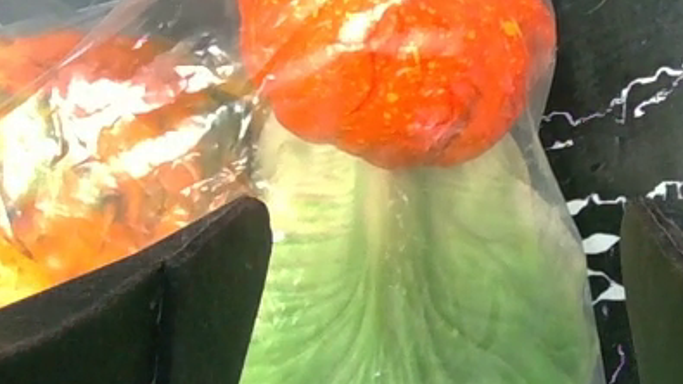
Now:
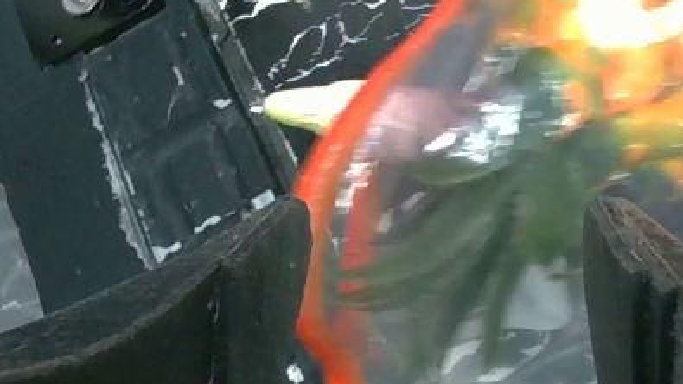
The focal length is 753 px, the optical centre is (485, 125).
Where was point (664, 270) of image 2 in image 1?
on the gripper
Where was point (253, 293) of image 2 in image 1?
on the gripper
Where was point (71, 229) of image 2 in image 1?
hidden
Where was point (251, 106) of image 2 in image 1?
out of view
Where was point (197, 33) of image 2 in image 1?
out of view
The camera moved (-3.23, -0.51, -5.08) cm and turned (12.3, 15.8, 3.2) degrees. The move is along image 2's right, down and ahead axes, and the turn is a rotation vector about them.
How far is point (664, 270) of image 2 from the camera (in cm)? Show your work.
Same point in image 1: it moves with the camera, so can't triangulate
Depth: about 10.2 cm
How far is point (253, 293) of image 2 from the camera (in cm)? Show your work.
Same point in image 1: it moves with the camera, so can't triangulate
Depth: about 10.7 cm
